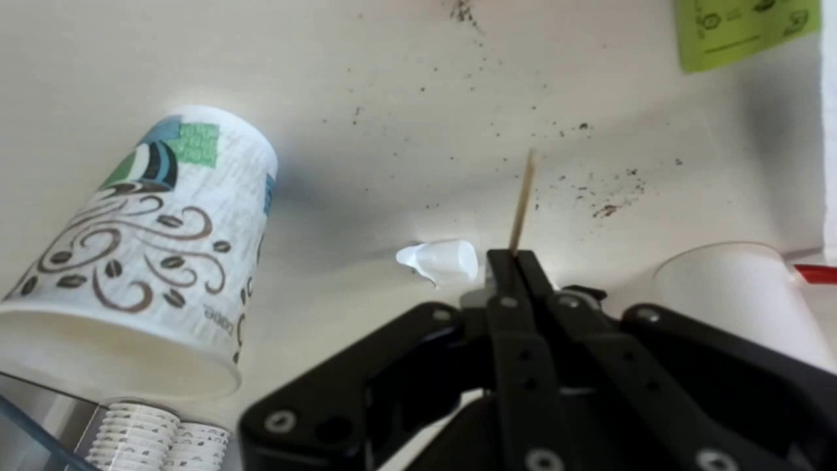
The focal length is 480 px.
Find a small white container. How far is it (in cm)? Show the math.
Location: (444, 261)
Edges: (410, 267), (476, 258)
Size in pixels = √((476 − 410)² + (267 − 258)²) = 67 px
Physical size ≈ 4.2 cm
Distance = focal length × physical size / size in pixels = 480 × 4.2 / 67 = 30.1 cm
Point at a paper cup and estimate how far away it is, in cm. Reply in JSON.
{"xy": [151, 248], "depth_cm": 16.9}
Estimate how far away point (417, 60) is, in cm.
19.5
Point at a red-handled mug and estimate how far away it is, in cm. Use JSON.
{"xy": [739, 301], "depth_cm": 27.0}
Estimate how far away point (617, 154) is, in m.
0.229
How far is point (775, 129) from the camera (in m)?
0.211
